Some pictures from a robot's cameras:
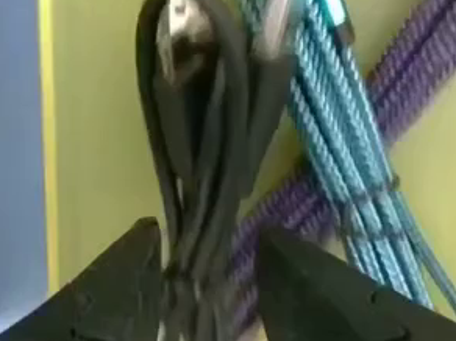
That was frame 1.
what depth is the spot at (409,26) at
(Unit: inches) 5.1 in
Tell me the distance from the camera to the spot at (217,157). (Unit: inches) 4.4 in
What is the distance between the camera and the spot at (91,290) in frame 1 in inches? 2.8 in
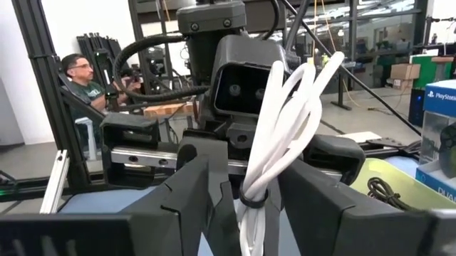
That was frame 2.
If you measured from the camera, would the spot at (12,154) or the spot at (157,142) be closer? the spot at (157,142)
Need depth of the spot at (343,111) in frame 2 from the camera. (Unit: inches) 137.3 in
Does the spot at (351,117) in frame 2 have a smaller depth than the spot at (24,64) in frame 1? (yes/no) no
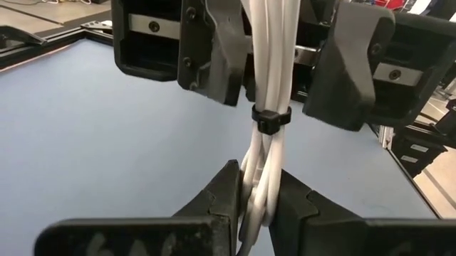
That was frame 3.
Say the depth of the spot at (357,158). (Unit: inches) 18.2 in
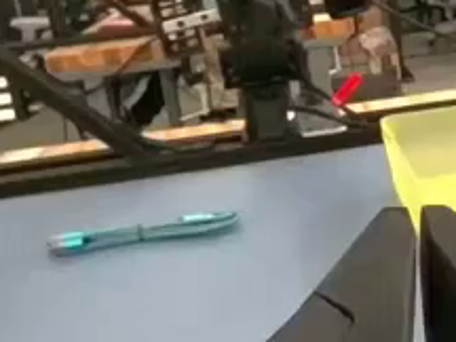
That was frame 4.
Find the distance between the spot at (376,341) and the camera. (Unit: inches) 2.5 in
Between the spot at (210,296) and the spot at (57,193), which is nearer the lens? the spot at (210,296)
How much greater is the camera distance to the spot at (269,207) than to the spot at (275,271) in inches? 4.3 in
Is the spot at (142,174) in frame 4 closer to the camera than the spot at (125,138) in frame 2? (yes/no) no
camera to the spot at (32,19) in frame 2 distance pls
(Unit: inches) 16.6 in
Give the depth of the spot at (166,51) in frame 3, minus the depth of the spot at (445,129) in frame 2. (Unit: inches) -7.2 in
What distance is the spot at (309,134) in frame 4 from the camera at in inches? 29.7 in
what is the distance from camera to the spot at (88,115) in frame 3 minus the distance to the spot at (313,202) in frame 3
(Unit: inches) 11.4 in
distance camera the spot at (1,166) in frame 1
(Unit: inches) 6.2 in
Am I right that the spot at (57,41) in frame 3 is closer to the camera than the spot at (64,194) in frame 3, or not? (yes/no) no
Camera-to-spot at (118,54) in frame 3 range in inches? 5.2 in
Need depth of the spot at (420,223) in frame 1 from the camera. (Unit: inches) 6.3 in
